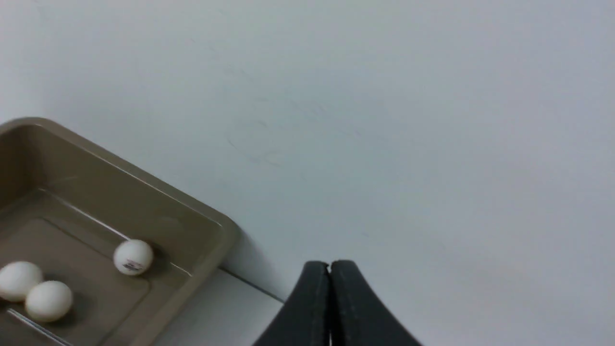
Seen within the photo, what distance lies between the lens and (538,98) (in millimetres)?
271

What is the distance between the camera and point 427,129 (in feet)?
1.035

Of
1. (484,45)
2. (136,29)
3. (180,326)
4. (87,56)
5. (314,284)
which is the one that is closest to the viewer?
(314,284)

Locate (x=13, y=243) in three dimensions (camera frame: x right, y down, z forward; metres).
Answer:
(-0.338, 0.070, 0.488)

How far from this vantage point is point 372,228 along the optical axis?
15.84 inches

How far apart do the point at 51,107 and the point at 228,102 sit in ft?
0.808

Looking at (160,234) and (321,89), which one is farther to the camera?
(160,234)

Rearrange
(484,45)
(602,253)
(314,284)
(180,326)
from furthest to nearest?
(180,326) > (602,253) > (484,45) > (314,284)

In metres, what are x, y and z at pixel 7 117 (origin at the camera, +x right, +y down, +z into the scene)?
(-0.378, -0.078, 0.535)

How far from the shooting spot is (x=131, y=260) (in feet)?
1.559

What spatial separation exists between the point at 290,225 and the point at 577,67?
286 mm

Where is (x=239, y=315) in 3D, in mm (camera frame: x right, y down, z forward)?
(-89, 155, 502)

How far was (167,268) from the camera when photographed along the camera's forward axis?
51.6 cm

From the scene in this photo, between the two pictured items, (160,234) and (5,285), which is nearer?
(5,285)

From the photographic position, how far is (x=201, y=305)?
1.634 ft

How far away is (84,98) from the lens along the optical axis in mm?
455

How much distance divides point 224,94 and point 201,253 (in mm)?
206

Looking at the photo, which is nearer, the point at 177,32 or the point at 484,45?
the point at 484,45

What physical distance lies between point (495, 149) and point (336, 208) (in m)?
0.153

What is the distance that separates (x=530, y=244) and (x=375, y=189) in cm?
12.9

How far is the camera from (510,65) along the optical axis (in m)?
0.265

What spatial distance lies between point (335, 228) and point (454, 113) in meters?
0.173

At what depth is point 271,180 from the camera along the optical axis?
417 millimetres
